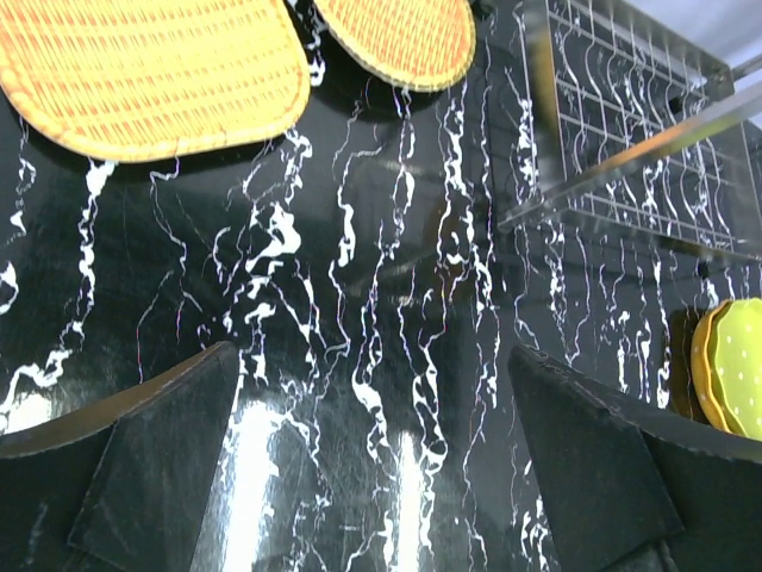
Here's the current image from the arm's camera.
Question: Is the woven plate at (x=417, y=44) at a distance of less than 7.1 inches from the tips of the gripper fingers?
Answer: no

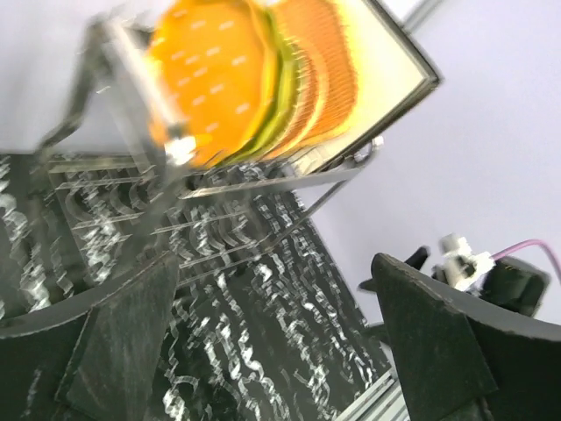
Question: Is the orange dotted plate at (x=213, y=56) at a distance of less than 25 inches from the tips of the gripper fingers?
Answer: yes

